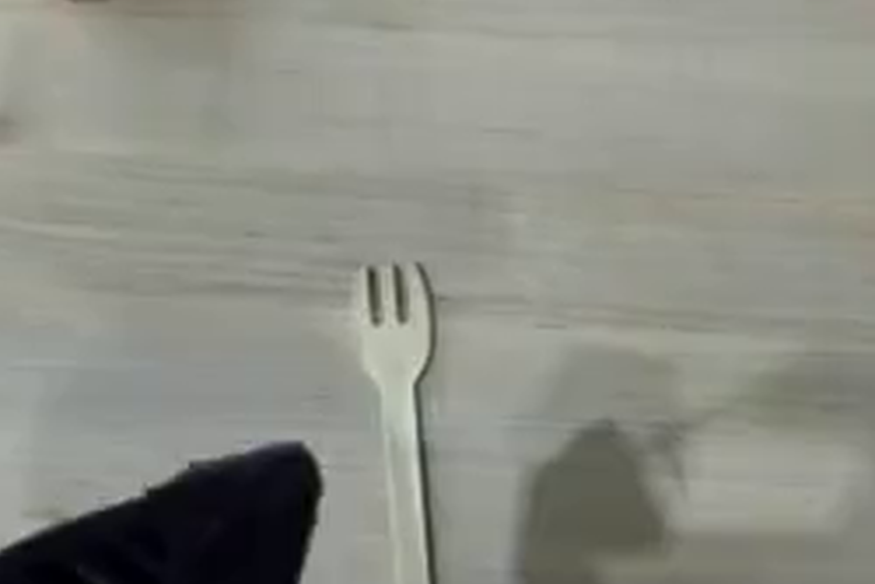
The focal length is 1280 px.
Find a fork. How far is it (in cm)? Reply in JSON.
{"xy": [390, 288], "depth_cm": 40.6}
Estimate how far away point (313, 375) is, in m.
0.411
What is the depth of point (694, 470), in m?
0.399
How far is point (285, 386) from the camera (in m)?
0.411
